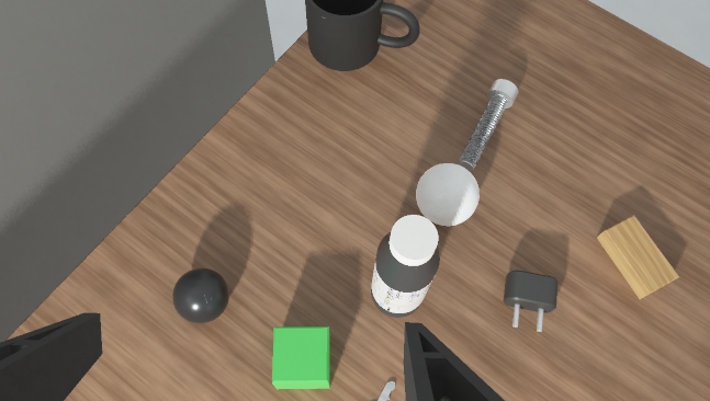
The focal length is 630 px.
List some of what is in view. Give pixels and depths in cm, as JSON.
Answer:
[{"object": "ball", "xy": [201, 296], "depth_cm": 46.6}, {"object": "bottle", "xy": [405, 266], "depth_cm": 40.3}, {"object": "cube", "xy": [301, 357], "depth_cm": 45.1}, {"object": "block", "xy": [637, 256], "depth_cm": 50.8}, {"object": "plug", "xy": [530, 294], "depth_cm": 48.8}, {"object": "bolt", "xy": [488, 122], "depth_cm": 55.6}]

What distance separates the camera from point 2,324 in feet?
3.26

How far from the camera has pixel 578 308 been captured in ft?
1.67

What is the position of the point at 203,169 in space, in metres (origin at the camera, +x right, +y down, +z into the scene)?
(-0.133, -0.028, 0.553)

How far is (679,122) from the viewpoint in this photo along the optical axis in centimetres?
58.2

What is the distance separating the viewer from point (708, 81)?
1.969 feet

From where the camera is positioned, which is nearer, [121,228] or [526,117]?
[121,228]

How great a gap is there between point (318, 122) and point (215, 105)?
0.62 m

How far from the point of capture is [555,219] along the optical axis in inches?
21.28

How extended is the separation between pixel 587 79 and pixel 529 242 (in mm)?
182

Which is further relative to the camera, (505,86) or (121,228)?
(505,86)

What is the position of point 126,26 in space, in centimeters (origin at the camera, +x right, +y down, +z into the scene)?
(-30.2, -23.0, 83.4)

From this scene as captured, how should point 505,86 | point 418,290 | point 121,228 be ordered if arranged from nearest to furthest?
point 418,290, point 121,228, point 505,86

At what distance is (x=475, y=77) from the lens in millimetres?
597

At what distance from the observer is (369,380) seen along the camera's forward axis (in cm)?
48.5

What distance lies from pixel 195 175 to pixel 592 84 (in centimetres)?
38.0

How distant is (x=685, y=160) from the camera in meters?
0.57

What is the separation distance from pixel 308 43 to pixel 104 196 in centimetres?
57.5
